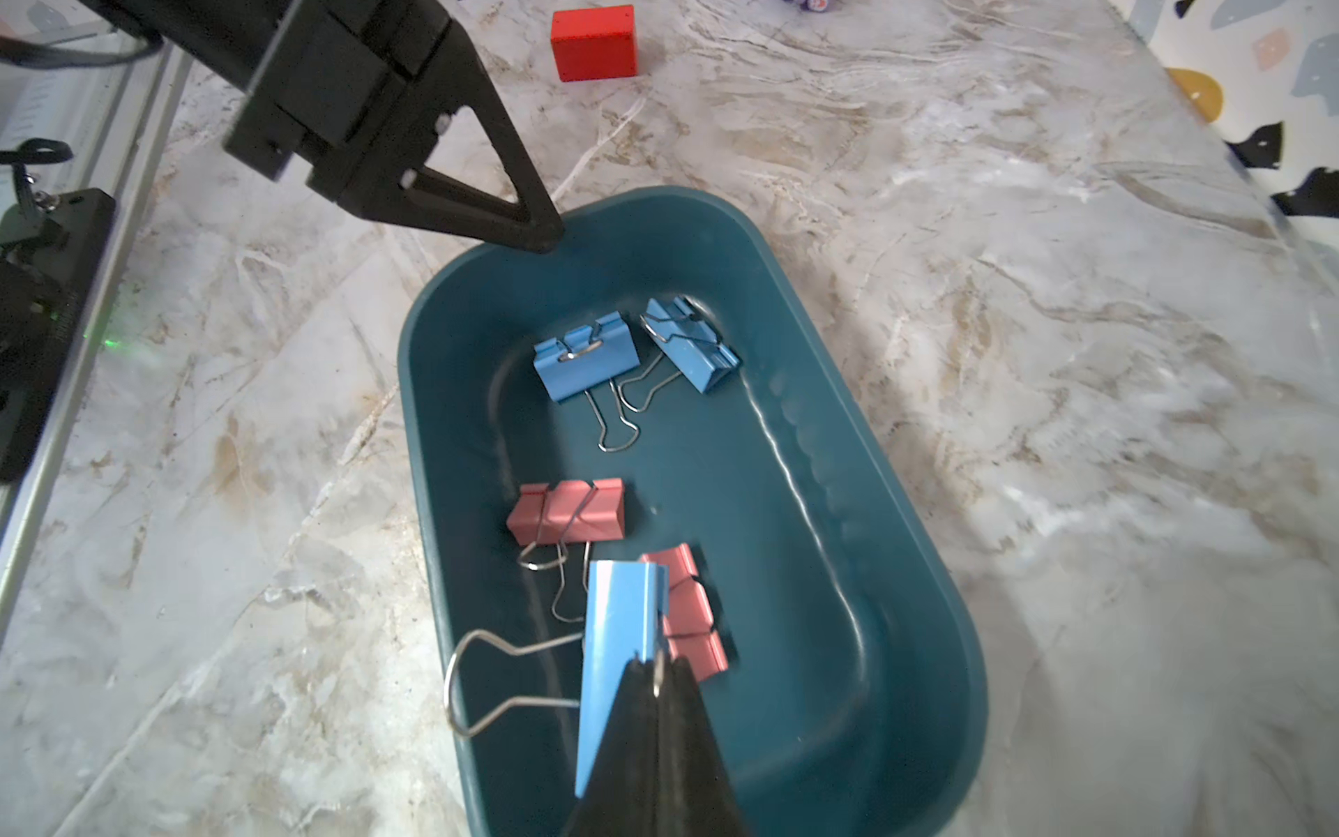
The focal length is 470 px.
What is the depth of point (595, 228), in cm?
22.5
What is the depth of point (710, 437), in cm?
24.1
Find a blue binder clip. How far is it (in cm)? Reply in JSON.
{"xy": [704, 358], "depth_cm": 23.6}
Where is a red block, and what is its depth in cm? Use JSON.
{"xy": [593, 36], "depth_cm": 32.3}
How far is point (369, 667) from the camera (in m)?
0.217
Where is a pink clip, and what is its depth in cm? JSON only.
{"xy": [583, 507], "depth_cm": 21.6}
